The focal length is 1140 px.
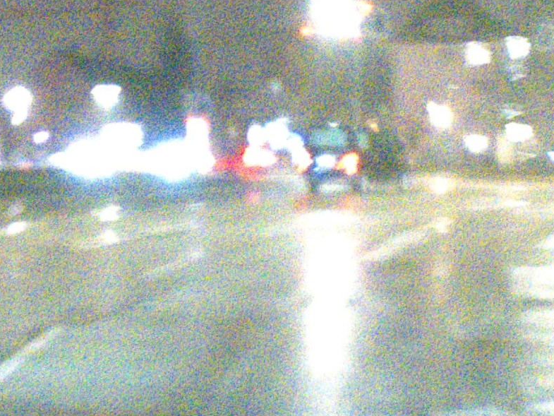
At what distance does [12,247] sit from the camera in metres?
15.8

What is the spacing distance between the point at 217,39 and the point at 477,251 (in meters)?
30.1

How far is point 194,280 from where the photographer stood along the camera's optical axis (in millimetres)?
12616

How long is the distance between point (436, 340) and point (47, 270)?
5.71m

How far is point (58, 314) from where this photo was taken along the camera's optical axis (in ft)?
33.0

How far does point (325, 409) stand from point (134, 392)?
3.91 ft

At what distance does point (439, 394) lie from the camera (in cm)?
733

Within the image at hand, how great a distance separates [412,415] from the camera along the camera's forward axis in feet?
21.8

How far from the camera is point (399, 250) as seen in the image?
16.2 meters

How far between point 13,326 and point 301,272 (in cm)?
468

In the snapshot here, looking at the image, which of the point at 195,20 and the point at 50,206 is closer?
the point at 50,206

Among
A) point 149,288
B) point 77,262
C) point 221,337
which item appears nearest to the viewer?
point 221,337

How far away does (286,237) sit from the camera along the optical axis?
17590mm

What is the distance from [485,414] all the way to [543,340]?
2.61 metres

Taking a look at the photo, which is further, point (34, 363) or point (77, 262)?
point (77, 262)

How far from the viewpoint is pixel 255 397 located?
7045 mm

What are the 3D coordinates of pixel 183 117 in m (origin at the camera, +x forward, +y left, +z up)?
(45.19, 3.70, 3.43)

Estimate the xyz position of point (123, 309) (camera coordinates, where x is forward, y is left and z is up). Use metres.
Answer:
(10.34, 1.39, -0.88)

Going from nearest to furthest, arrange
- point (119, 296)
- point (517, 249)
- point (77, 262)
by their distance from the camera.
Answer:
1. point (119, 296)
2. point (77, 262)
3. point (517, 249)

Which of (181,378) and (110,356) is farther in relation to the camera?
(110,356)

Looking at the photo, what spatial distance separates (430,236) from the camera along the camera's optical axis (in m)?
18.8

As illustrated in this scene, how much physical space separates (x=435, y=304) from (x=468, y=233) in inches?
339

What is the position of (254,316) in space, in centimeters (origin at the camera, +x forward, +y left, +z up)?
(1013, 20, -91)
